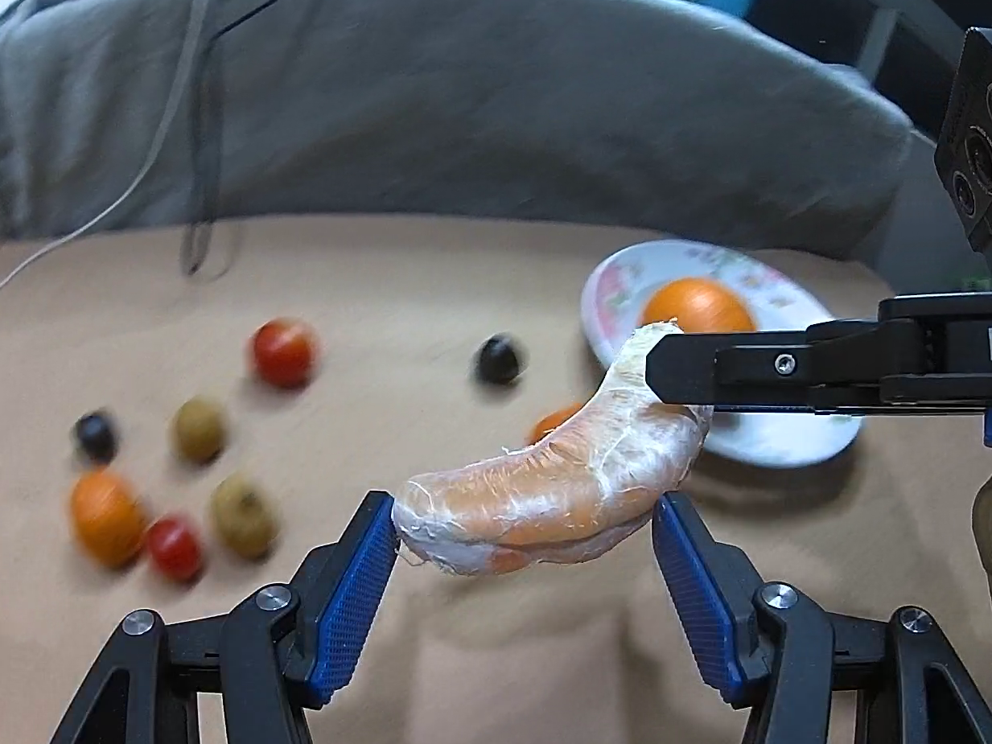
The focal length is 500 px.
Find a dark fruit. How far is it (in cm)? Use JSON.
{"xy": [498, 361], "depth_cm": 23.4}
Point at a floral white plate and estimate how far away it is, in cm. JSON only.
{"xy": [619, 288], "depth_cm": 28.8}
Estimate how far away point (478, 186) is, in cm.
33.6
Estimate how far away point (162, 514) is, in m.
0.158
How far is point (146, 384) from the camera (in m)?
0.195
